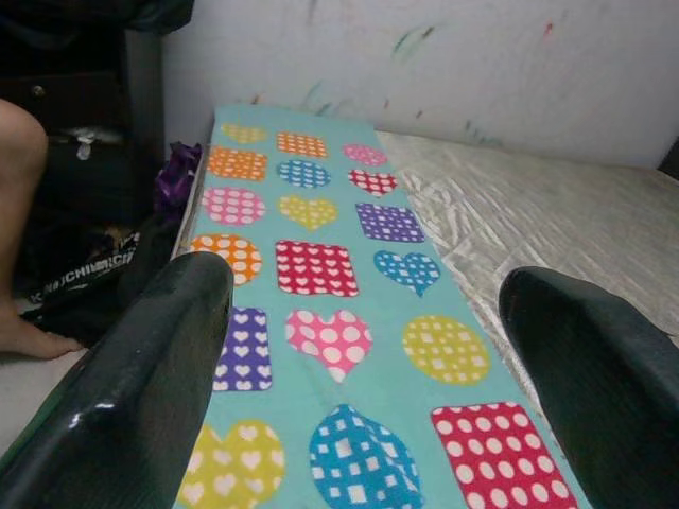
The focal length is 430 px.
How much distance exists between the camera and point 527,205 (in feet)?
3.772

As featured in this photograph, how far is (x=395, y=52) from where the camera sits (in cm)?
128.5

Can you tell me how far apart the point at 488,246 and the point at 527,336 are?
877mm

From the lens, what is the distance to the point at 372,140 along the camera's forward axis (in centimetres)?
127.1

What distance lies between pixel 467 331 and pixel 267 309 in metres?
0.318

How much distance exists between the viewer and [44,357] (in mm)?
918

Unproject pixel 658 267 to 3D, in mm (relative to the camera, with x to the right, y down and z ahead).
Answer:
(751, 35, 1011)

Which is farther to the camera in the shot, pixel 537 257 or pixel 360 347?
pixel 537 257

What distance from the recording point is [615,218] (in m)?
1.199

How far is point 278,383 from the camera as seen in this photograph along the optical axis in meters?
0.539

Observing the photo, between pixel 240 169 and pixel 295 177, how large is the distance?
0.123 meters

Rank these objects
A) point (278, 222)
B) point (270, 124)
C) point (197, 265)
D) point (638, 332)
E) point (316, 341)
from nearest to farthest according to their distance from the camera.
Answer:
point (638, 332)
point (197, 265)
point (316, 341)
point (278, 222)
point (270, 124)

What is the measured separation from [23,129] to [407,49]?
1.014 m

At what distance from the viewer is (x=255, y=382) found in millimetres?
531

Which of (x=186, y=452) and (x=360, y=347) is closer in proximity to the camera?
(x=186, y=452)

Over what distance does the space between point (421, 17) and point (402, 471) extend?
47.93 inches

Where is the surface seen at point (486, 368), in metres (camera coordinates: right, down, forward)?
(0.213, 0.170, 0.631)

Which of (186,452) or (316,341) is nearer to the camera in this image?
(186,452)

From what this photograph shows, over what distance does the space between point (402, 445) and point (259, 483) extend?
170mm

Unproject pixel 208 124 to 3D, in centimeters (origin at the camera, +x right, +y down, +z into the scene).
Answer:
(-40.4, -38.9, 130.0)

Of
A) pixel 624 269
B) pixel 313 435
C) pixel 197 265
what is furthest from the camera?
pixel 624 269

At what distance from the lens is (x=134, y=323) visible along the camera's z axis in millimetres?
68

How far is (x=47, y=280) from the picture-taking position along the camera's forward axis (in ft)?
3.269
